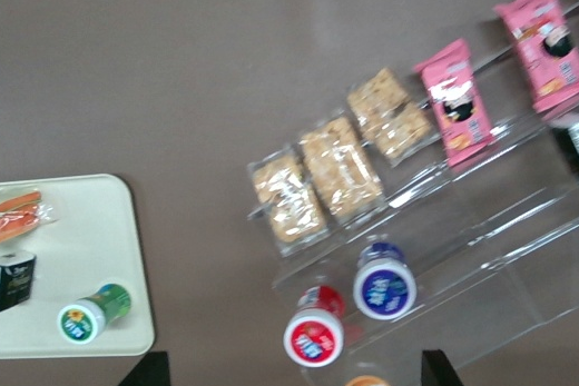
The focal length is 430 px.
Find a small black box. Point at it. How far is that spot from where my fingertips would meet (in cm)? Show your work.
Where the fingertips would meet: at (299, 354), depth ≈ 15.5 cm
Small black box: at (11, 273), depth ≈ 58.2 cm
Forward = object depth − fingertip depth = 58.2 − 15.5 = 42.7 cm
Right of the fingertips ≈ -42.2 cm
Down from the fingertips ≈ 3.7 cm
Straight-line distance = √(forward² + right² + down²) = √(42.7² + (-42.2)² + 3.7²) = 60.1 cm
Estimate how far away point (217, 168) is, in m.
0.57
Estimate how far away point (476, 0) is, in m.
0.49
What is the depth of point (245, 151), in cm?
55.9
